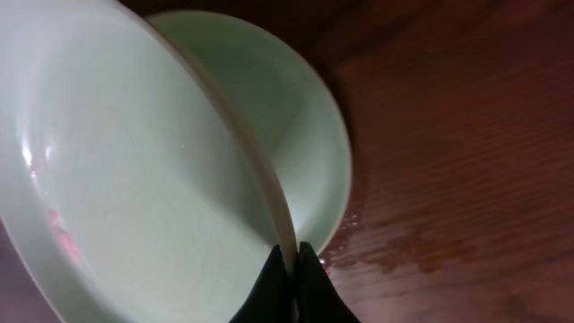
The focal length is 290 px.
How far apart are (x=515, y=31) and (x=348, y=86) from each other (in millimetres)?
99

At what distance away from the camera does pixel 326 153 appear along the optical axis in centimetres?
19.1

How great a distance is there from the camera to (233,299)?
122 mm

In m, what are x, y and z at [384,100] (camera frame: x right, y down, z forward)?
(0.063, -0.038, 0.184)

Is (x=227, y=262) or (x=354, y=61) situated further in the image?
(x=354, y=61)

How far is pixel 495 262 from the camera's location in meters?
0.20

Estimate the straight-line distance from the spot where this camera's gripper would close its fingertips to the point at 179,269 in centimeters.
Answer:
6.0

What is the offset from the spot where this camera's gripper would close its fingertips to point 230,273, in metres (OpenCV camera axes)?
(-0.021, 0.011, 0.023)

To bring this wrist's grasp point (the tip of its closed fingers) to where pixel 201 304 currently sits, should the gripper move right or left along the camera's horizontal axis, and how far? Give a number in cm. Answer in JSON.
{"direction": "left", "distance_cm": 3.8}

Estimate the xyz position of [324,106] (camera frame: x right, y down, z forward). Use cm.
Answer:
(2.5, -3.4, 18.3)

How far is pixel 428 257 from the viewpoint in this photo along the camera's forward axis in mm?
205

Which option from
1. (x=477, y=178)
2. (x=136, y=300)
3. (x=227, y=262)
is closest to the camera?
(x=227, y=262)

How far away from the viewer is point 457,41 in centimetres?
17.2

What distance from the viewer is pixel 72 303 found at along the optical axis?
16.4 cm

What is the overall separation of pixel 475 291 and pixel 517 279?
28mm

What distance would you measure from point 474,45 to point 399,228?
0.12m

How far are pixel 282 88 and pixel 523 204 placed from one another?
17.4 cm

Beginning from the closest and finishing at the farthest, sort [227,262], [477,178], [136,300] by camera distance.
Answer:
[227,262], [136,300], [477,178]

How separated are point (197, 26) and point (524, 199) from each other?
0.24 m

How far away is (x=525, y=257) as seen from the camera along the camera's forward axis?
197 mm

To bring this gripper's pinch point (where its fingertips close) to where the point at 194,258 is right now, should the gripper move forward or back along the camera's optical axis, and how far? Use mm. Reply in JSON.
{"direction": "forward", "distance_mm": 29}

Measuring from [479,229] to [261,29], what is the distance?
0.19m

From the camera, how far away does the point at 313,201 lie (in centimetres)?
20.0

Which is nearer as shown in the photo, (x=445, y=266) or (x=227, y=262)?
(x=227, y=262)

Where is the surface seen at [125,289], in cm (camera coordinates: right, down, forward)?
(-8.5, 6.9, 15.3)

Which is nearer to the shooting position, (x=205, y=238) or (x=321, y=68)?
(x=205, y=238)

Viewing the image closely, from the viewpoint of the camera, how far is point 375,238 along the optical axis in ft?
0.67
